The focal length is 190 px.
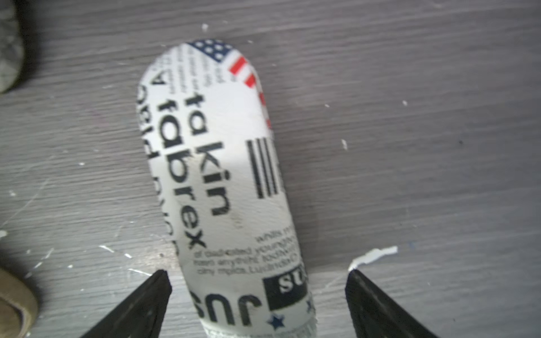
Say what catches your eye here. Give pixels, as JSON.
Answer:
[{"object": "newspaper-print glasses case", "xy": [223, 190]}]

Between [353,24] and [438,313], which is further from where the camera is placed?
[438,313]

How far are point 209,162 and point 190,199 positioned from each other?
0.61 inches

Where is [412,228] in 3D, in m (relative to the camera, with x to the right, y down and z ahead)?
(0.096, 0.035, 0.121)

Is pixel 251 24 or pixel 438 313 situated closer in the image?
pixel 251 24

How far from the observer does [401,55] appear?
0.356ft

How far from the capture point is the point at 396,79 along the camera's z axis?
4.32 inches

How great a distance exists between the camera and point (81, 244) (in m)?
0.117

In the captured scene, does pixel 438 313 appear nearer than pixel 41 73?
No

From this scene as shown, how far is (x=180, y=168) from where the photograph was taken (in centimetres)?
7.5

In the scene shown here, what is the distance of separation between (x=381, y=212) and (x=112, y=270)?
6.82 inches

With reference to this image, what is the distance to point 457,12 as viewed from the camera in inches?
4.20

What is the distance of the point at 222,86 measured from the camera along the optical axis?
0.075m

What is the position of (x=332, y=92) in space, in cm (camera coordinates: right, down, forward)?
(4.1, -4.2, 11.0)

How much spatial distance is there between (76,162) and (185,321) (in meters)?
0.114

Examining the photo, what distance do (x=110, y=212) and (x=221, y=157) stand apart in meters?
0.091

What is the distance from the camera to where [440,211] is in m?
0.120

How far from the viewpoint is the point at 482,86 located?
0.111 meters
